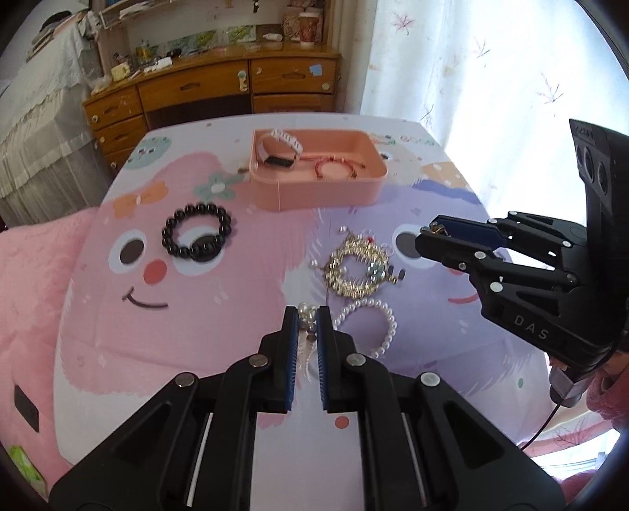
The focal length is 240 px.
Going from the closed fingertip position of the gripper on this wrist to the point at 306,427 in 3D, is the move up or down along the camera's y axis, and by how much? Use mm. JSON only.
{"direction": "down", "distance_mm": 124}

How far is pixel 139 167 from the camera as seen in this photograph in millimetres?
363

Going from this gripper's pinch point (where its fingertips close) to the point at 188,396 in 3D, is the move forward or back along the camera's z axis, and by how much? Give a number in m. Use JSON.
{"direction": "back", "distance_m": 0.079}

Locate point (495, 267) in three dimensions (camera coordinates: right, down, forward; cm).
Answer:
(9.8, 1.1, 9.9)

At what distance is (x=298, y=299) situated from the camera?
0.789ft

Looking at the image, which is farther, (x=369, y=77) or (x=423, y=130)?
(x=369, y=77)

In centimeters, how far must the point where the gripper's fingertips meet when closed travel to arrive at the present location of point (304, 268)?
13.1

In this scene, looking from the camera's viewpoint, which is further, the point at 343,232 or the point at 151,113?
the point at 151,113

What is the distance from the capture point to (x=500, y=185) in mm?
299

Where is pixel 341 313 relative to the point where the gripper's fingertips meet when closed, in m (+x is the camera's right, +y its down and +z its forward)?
(0.033, 0.032, 0.102)

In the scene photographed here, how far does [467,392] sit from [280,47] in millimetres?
1205

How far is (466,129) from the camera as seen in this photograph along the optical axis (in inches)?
13.70

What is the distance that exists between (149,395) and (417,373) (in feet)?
0.880

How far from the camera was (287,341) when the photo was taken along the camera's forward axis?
85mm

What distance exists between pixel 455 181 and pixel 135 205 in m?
0.552

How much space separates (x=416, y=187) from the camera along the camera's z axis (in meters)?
0.352

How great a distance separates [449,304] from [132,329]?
362mm

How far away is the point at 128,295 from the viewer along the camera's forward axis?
226 mm

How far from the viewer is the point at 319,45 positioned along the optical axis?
82.2 cm

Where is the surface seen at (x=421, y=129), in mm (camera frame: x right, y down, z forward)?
(271, -280, 484)

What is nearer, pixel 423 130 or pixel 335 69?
pixel 423 130

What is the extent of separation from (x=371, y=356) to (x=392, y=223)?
17.3cm

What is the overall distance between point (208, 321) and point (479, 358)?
0.300 m

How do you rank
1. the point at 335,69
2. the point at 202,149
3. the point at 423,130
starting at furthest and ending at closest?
1. the point at 335,69
2. the point at 423,130
3. the point at 202,149

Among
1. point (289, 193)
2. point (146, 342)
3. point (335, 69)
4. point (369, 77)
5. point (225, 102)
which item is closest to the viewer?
point (146, 342)

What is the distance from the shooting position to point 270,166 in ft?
1.151

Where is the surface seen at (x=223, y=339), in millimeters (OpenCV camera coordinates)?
(-83, 90, 212)
